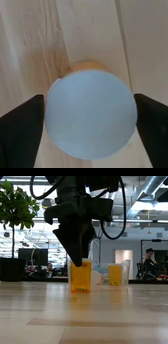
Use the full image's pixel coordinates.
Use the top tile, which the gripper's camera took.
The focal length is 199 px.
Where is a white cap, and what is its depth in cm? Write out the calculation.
Position in the image: (89, 112)
Edges: (56, 80), (123, 147)
Span in the image = √((123 − 56)² + (147 − 80)²) = 95 px
True span ≈ 4.9 cm
Depth = focal length × true span ÷ span in the image = 199 × 4.9 ÷ 95 = 10.3 cm
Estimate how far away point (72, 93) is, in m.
0.100
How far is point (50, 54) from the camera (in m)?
0.158
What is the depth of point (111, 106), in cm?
10.0
